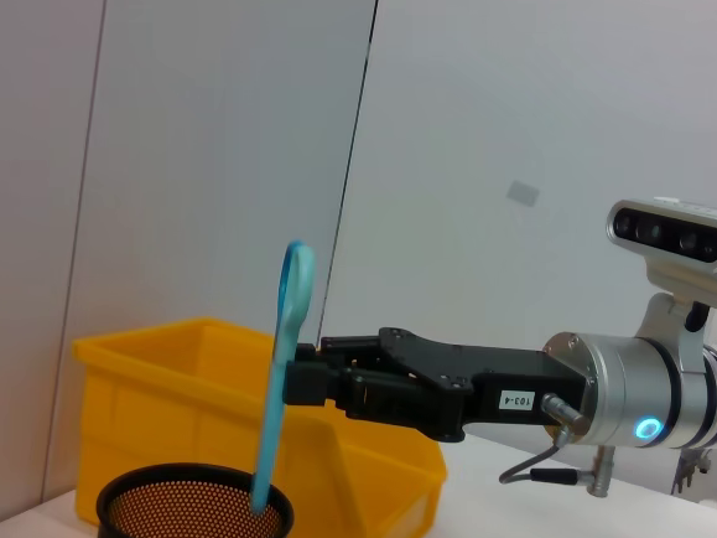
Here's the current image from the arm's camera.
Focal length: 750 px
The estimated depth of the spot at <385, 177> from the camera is 82.7cm.
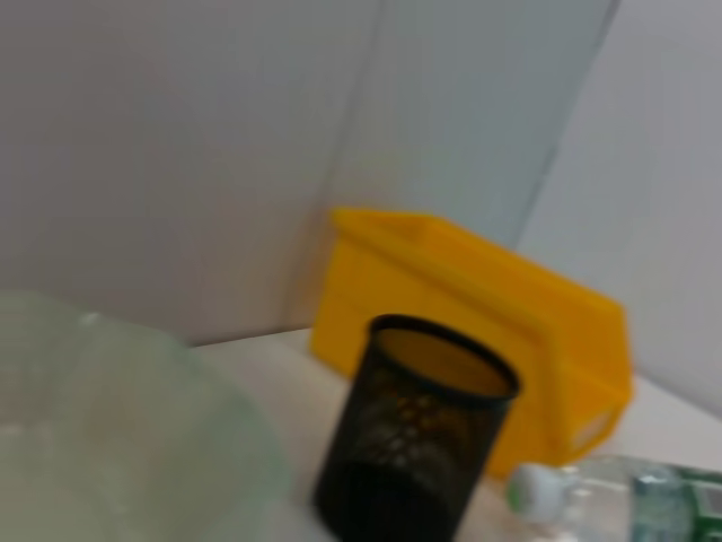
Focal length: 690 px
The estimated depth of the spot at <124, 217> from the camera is 39.9cm.
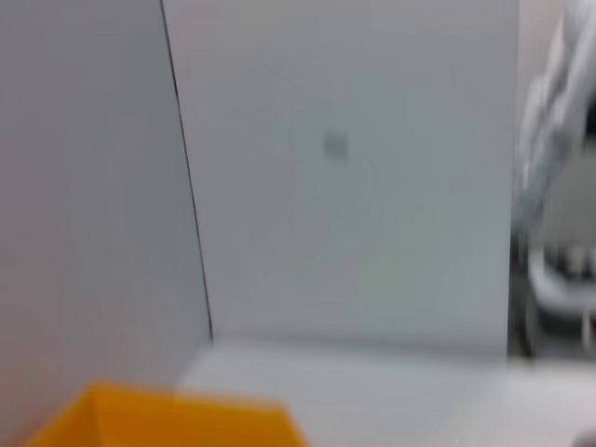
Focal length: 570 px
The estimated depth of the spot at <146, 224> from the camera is 64.3cm.
